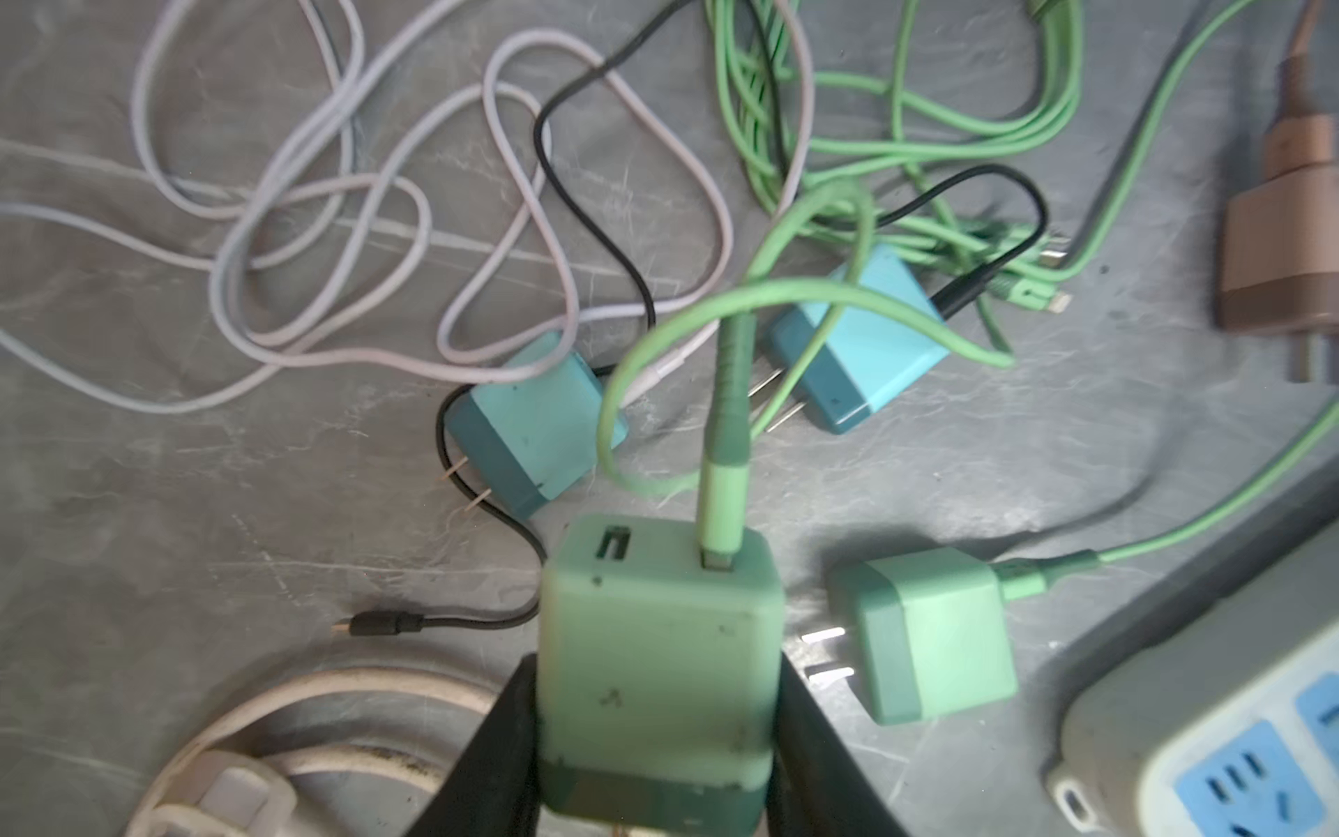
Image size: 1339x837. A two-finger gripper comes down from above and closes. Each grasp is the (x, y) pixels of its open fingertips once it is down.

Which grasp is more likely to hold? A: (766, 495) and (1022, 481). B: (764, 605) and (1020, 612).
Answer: B

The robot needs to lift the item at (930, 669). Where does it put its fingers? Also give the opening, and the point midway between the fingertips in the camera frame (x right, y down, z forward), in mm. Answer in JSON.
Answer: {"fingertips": [[873, 504], [912, 733]], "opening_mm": 75, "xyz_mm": [84, 68, 163]}

